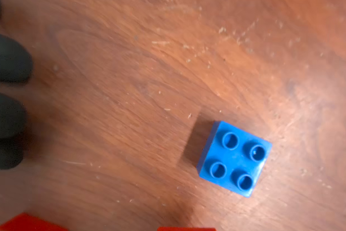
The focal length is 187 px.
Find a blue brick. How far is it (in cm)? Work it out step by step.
Pixel: (236, 159)
Edges: (221, 185), (244, 131)
Span in the image = √((244 - 221)² + (185 - 131)²) = 59 px
True span ≈ 3.2 cm
Distance = focal length × true span / span in the image = 187 × 3.2 / 59 = 10.1 cm
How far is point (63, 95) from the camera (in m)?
0.117
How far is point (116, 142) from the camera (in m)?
0.121
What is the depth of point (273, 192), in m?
0.128
